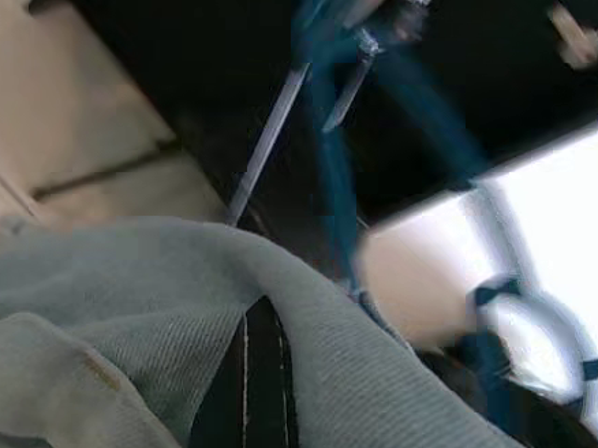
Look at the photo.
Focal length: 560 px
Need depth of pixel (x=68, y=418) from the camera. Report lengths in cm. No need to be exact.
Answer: I'd estimate 11 cm.
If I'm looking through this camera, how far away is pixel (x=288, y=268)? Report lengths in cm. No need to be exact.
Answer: Roughly 11 cm from the viewpoint.
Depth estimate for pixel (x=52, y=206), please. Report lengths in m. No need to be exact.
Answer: That's 0.92 m.
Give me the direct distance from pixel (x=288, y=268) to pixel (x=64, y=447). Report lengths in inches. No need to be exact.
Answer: Somewhere around 2 in.
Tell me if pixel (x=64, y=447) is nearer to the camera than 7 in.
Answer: yes
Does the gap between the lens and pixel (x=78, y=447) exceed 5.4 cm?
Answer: yes
